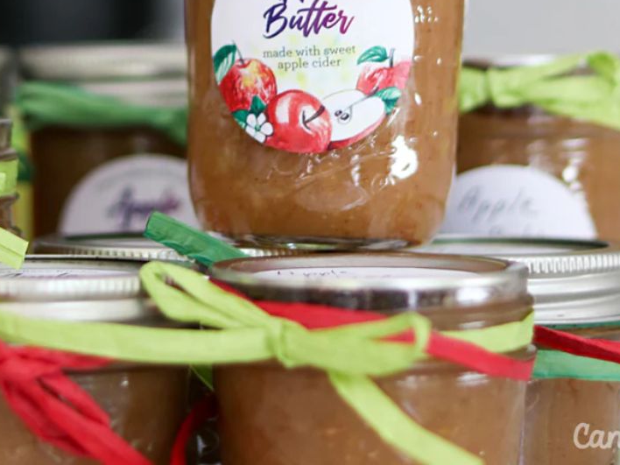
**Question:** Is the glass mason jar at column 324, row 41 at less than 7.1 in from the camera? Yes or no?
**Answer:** no

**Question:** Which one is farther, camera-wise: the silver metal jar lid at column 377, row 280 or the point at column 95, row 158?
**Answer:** the point at column 95, row 158

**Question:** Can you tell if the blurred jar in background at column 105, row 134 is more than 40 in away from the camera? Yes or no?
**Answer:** no

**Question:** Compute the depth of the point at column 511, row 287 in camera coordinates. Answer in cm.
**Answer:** approximately 40 cm

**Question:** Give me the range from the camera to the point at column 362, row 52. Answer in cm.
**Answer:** approximately 45 cm

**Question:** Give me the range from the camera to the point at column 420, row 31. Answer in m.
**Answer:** approximately 0.45 m

